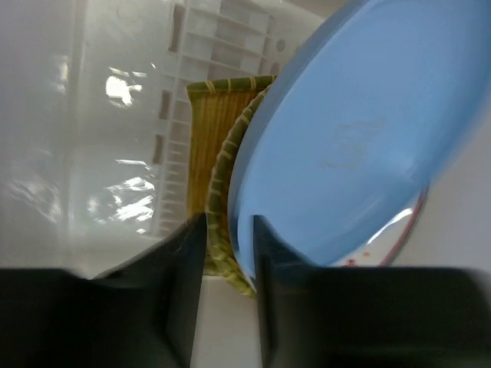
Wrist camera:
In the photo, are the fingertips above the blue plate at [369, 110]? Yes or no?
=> no
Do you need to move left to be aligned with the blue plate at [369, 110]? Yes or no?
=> no
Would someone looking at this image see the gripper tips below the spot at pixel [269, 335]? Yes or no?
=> no
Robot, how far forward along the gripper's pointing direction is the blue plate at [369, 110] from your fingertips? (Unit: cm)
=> 6.1
